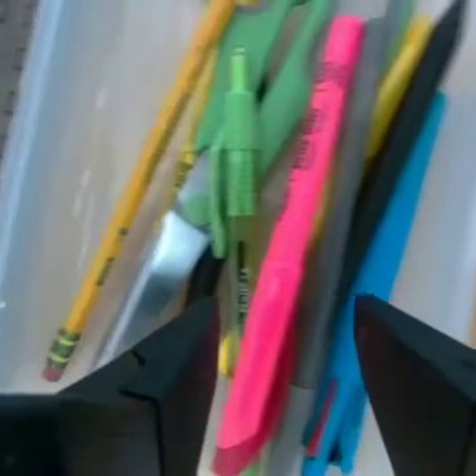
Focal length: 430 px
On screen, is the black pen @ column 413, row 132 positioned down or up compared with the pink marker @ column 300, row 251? Up.
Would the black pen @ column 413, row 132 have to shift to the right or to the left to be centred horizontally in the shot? Left.
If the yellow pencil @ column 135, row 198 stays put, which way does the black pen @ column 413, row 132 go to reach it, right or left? Left.
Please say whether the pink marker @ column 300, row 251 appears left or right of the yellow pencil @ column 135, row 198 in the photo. Right.
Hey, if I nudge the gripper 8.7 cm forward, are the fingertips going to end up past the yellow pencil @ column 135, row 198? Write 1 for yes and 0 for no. 1
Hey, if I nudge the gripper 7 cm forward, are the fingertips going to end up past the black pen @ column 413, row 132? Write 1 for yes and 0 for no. 1
